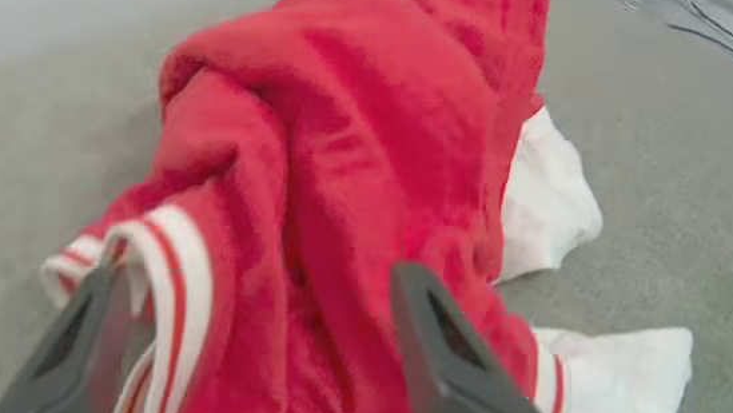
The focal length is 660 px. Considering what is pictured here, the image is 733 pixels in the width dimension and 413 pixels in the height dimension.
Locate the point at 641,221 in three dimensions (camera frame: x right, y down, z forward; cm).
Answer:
(12.5, 0.6, 32.3)

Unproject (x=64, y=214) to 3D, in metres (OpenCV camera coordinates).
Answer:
(-0.117, 0.004, 0.243)

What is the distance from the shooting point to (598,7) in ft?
1.681

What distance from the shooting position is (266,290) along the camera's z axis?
6.10 inches

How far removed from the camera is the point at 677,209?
0.337m

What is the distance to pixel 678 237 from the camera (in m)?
0.322

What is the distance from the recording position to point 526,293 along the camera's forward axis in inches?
10.60

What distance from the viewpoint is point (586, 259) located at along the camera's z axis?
29.3 centimetres

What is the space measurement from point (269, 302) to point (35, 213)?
0.138 m

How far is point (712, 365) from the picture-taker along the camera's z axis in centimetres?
27.2

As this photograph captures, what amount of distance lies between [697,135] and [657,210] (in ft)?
0.292

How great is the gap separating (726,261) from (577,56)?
0.168 m

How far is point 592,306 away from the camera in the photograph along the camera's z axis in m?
0.274

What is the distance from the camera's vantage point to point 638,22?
19.92 inches

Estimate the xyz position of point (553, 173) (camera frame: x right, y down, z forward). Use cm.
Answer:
(7.5, -1.4, 28.2)
